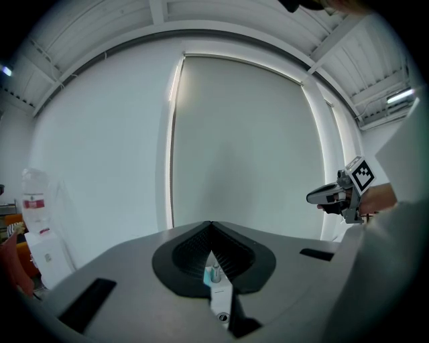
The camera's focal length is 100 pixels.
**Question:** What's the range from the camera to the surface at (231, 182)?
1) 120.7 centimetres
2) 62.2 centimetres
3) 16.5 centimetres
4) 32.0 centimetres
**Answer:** 2

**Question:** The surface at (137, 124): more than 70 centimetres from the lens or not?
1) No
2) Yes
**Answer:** 1

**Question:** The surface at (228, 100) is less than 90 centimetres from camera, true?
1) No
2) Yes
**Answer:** 2

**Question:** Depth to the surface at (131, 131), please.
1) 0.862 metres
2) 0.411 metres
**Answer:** 2

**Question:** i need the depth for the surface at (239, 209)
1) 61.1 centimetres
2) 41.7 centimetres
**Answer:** 1

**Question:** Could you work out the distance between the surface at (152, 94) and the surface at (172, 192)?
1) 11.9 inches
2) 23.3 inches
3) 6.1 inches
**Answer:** 2

